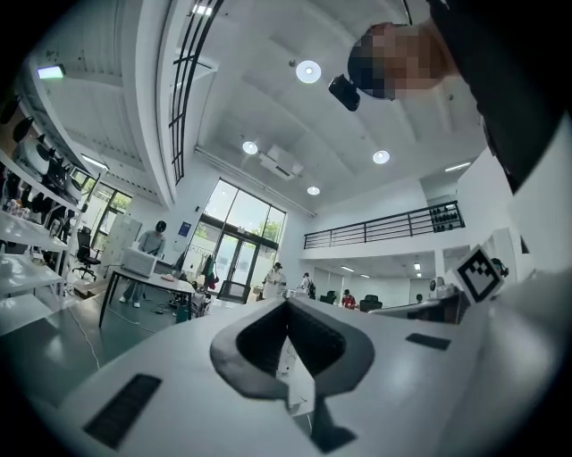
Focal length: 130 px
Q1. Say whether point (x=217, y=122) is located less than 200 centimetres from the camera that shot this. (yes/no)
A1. no

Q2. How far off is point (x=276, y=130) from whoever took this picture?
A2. roughly 428.7 centimetres

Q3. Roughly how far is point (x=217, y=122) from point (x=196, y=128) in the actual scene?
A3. roughly 103.5 centimetres

